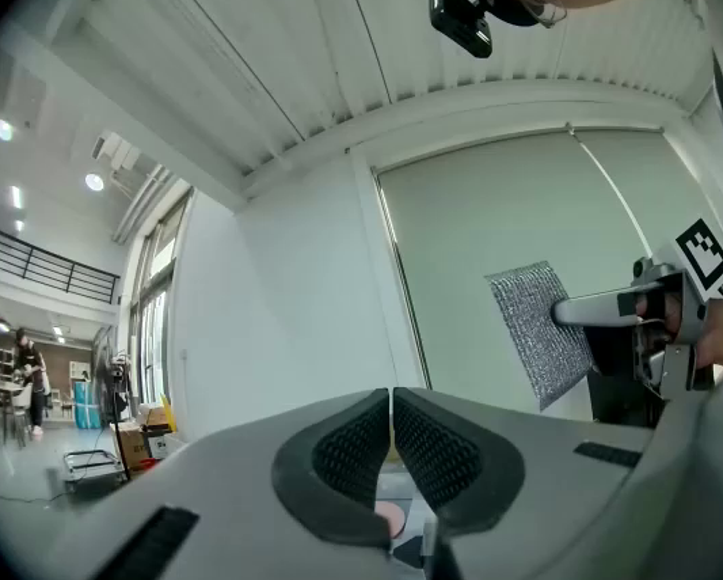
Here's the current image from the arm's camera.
Farther one, the spot at (312,200) or the spot at (559,232)?
spot at (312,200)
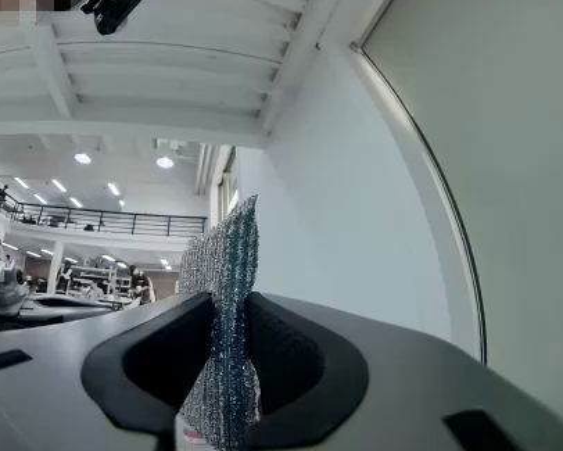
Farther one, the spot at (57,125) or the spot at (397,121)?
spot at (57,125)
